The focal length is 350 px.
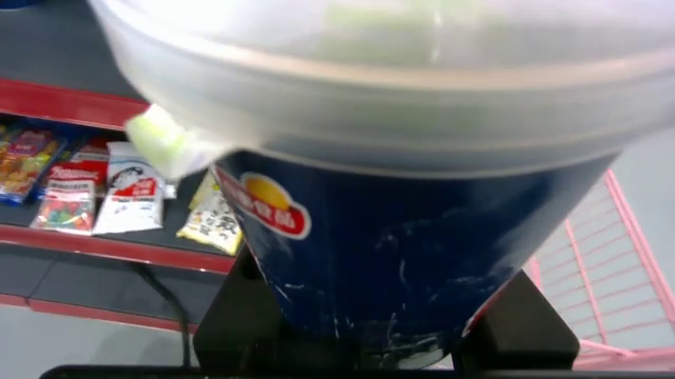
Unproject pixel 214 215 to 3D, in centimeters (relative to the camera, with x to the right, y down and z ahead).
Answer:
(-26.7, 5.5, 75.9)

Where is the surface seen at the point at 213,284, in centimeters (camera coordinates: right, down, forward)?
(-38.6, 29.7, 108.7)

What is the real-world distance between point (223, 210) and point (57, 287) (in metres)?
0.723

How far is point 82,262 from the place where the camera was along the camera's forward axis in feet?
3.604

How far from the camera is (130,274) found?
1095 millimetres

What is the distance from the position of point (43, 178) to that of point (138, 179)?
225 mm

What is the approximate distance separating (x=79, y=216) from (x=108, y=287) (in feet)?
1.440

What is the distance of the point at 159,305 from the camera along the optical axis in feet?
3.460

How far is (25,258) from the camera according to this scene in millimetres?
1100

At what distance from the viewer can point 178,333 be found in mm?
1055

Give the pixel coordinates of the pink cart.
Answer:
(633,275)

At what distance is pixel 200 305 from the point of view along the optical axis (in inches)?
41.60

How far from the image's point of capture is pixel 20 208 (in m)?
0.748

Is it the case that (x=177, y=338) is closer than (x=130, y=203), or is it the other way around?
(x=130, y=203)

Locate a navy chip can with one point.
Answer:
(401, 242)

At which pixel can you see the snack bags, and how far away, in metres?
(133, 205), 0.751 metres

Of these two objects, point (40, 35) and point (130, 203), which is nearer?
point (40, 35)

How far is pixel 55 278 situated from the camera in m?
1.073

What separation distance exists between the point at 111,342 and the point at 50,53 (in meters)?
0.927

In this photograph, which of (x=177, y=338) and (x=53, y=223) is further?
(x=177, y=338)
